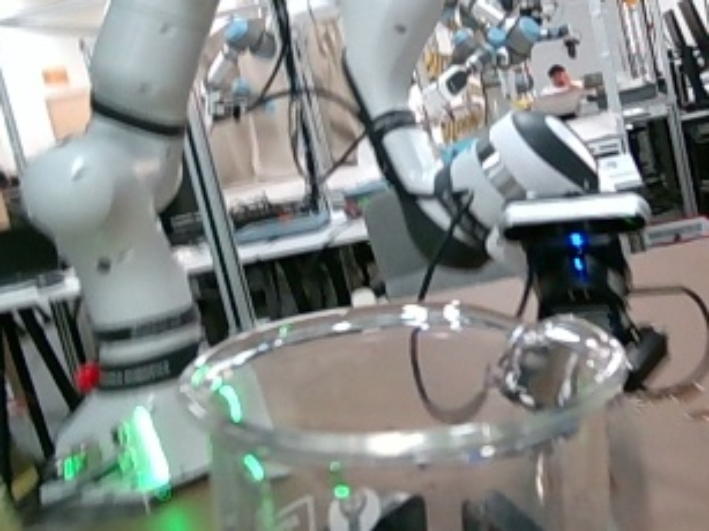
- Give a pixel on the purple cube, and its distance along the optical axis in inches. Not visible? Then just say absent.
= absent
